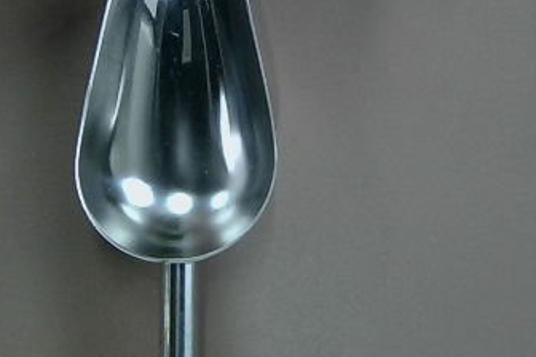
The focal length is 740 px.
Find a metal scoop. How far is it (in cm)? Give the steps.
Pixel: (176, 158)
Opposite edges: (82, 199), (248, 229)
Size in pixels = sqrt((248 - 82)^2 + (229 - 199)^2) = 169 px
Real size ≈ 8.1 cm
Distance = focal length * real size / size in pixels = 740 * 8.1 / 169 = 35.5 cm
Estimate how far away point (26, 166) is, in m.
0.40
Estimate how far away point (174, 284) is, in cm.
35.6
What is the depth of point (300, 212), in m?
0.40
